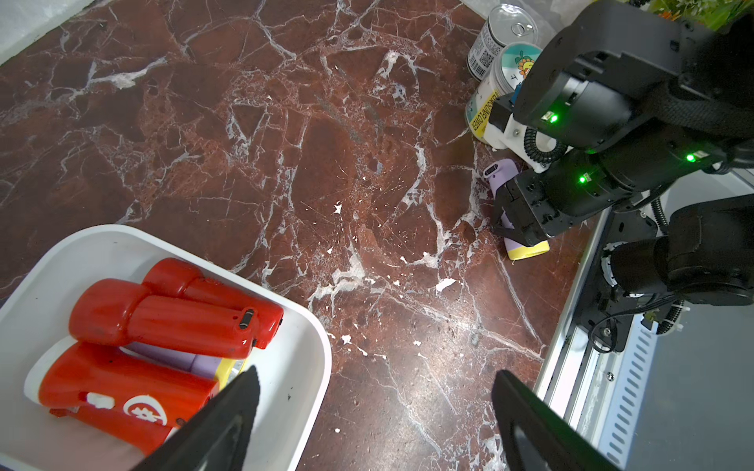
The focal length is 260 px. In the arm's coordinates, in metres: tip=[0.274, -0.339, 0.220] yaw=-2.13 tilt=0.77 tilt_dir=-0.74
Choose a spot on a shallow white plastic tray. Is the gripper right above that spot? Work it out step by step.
Shallow white plastic tray: pixel (77, 450)
Spot straight below the gripper: (343, 338)
Error right in the picture: about -0.202 m
Error up in the picture: about -0.069 m
Picture right, in the arm's axes = (cos(yaw), sin(yaw)) = (cos(-2.13), sin(-2.13)) = (-0.531, -0.848)
Picture up, in the arm's axes = (-sin(yaw), cos(yaw)) = (0.848, -0.531)
Move = error right * picture right + error up * picture up = -0.202 * (-0.531, -0.848) + (-0.069) * (0.848, -0.531) = (0.049, 0.208) m
New position = tip + move = (0.274, -0.339) + (0.049, 0.208) = (0.323, -0.131) m
Length of the move = sqrt(0.049^2 + 0.208^2) = 0.214 m
Lined up (within 0.02 m)? 0.214 >= 0.02, so no
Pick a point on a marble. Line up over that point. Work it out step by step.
Marble: pixel (257, 130)
Spot straight below the gripper: (343, 338)
Error right in the picture: about -0.114 m
Error up in the picture: about 0.233 m
Picture right, in the arm's axes = (cos(yaw), sin(yaw)) = (cos(-2.13), sin(-2.13)) = (-0.531, -0.848)
Picture up, in the arm's axes = (-sin(yaw), cos(yaw)) = (0.848, -0.531)
Move = error right * picture right + error up * picture up = -0.114 * (-0.531, -0.848) + 0.233 * (0.848, -0.531) = (0.258, -0.027) m
New position = tip + move = (0.274, -0.339) + (0.258, -0.027) = (0.532, -0.366) m
Length of the move = sqrt(0.258^2 + (-0.027)^2) = 0.259 m
Lined up before moving (within 0.02 m)? 0.259 >= 0.02, so no
